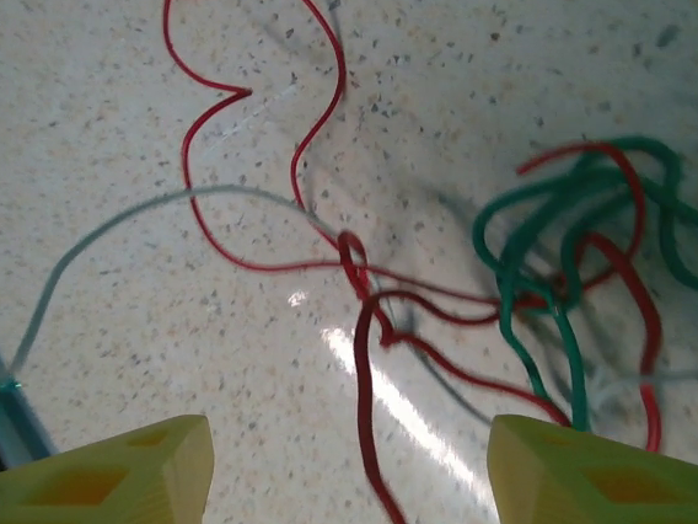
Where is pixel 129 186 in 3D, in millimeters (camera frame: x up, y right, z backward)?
(33, -95, -207)

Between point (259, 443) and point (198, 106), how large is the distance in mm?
133

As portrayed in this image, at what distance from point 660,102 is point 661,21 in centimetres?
1.9

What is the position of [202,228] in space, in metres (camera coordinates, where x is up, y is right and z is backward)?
(0.013, -0.058, -0.190)

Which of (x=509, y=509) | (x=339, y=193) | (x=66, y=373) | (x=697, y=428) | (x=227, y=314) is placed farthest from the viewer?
(x=66, y=373)

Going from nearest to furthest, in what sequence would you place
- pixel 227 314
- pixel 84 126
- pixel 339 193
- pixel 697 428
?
pixel 697 428 → pixel 339 193 → pixel 227 314 → pixel 84 126

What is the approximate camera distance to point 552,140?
13.0cm

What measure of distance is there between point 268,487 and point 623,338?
0.451ft

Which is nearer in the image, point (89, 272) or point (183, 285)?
point (183, 285)

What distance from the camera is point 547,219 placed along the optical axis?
131mm

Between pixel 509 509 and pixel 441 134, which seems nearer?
pixel 509 509

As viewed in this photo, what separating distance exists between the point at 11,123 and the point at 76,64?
0.197ft

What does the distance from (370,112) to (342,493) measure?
0.431ft

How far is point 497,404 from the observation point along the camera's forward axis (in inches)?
5.62

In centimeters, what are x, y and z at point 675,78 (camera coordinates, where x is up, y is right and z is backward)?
(4.4, 7.9, -11.6)

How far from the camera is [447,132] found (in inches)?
5.60

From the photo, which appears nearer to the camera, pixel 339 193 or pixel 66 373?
pixel 339 193

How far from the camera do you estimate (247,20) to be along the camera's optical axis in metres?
0.17

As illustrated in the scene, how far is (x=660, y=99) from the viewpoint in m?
0.12

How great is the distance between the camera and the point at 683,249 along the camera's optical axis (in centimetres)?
11.8

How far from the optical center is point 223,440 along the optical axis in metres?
0.20

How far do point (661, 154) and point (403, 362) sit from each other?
9.1cm

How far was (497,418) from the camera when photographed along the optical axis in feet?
0.29
